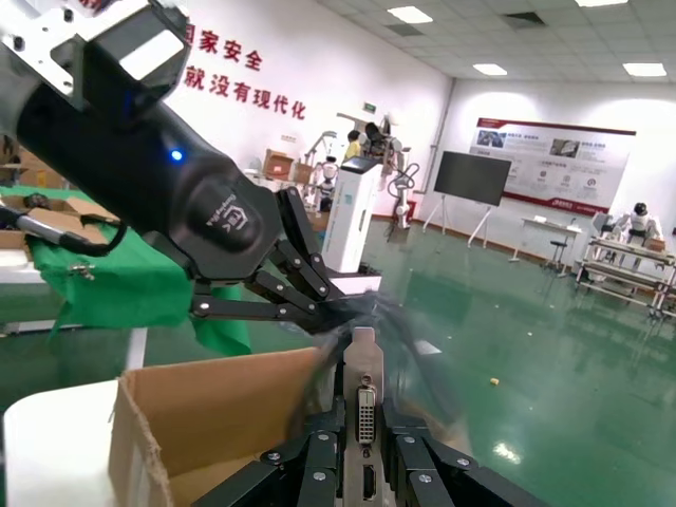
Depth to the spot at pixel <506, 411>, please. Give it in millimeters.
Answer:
The spot at pixel <506, 411> sits about 2320 mm away.
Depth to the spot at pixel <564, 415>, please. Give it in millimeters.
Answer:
The spot at pixel <564, 415> sits about 2419 mm away.
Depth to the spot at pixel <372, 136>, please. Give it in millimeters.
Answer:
The spot at pixel <372, 136> sits about 3373 mm away.
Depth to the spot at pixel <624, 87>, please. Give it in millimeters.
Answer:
The spot at pixel <624, 87> sits about 6179 mm away.
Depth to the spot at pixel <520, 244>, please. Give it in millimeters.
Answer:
The spot at pixel <520, 244> sits about 6841 mm away.
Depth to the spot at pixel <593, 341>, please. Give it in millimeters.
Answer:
The spot at pixel <593, 341> sits about 3828 mm away.
